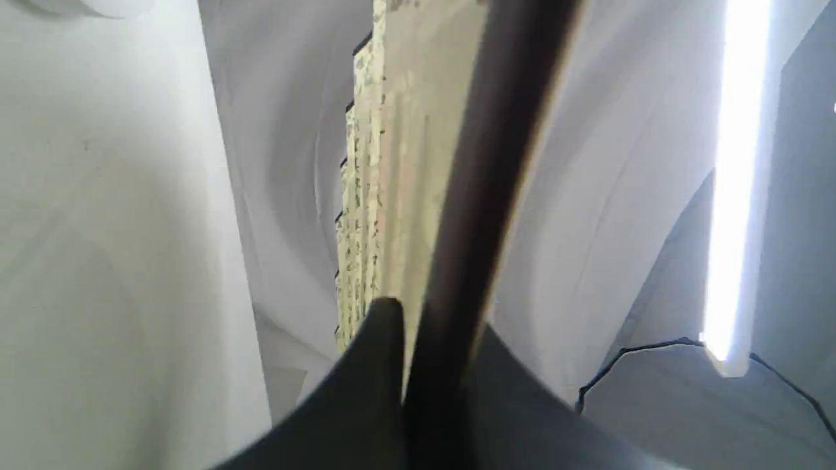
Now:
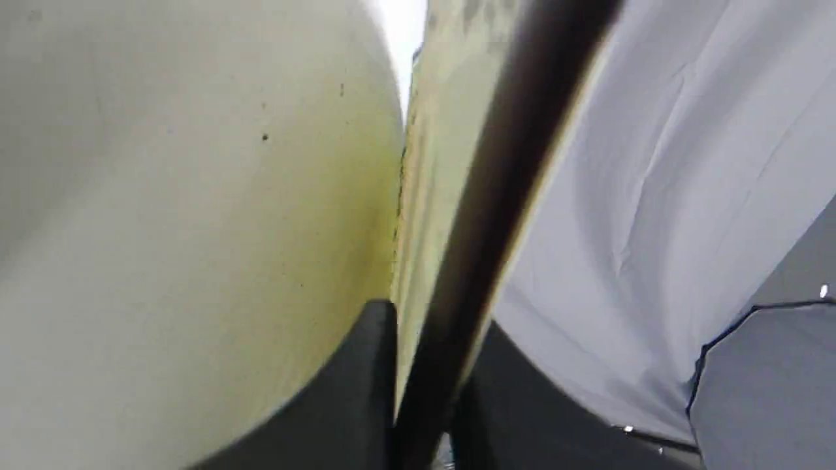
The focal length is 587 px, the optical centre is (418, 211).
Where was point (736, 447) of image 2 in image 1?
out of view
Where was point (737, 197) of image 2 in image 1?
[583, 248]
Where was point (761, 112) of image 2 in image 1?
[591, 173]
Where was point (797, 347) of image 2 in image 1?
[658, 386]
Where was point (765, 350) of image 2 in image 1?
[631, 391]
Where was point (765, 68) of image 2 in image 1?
[589, 136]
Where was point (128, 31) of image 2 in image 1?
out of view
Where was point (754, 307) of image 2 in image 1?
[619, 351]
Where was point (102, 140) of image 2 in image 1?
out of view
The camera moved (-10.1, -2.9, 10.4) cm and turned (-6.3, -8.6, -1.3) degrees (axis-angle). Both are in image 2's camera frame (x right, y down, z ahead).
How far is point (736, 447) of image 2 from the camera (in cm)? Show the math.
Same point in image 1: out of view, so can't triangulate
Depth by eye ≈ 231.5 cm
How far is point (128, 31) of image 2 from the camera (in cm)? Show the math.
Same point in image 1: out of view, so can't triangulate
Depth by eye ≈ 11.0 cm
